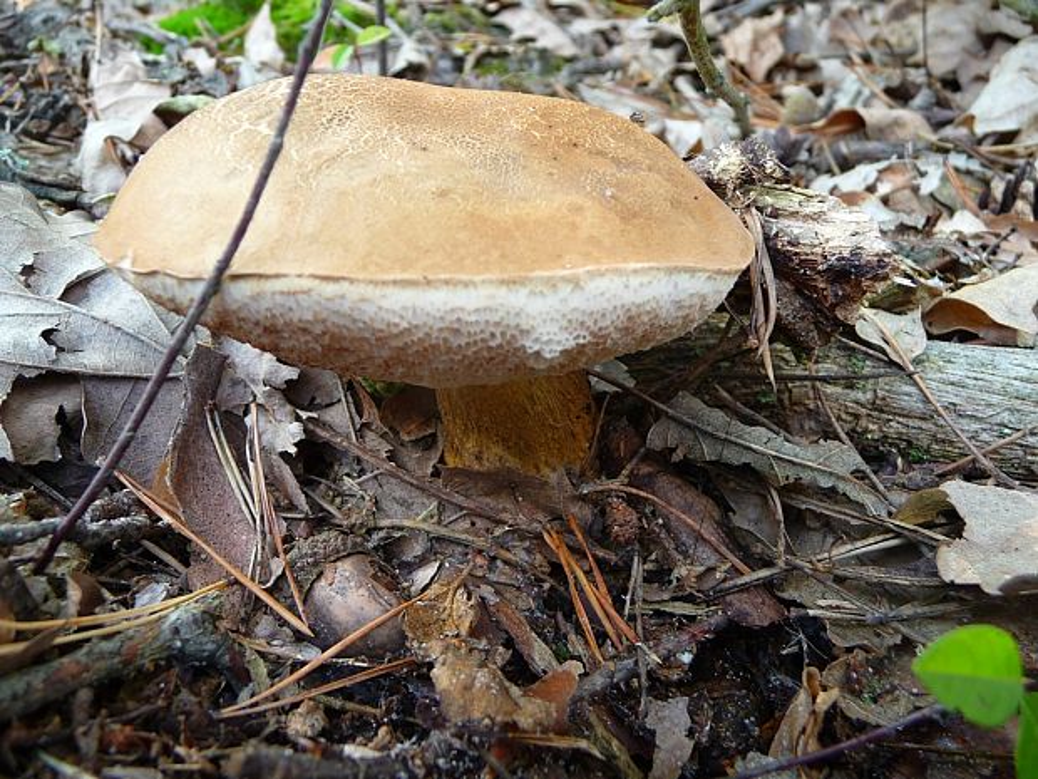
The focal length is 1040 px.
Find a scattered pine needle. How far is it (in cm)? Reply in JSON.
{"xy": [272, 511], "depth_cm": 20.0}
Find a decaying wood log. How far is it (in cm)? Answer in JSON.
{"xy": [879, 397], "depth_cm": 22.5}
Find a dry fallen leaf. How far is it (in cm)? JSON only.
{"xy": [760, 451], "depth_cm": 21.5}
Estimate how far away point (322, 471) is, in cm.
21.6
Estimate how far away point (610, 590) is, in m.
0.202
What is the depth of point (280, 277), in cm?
15.0
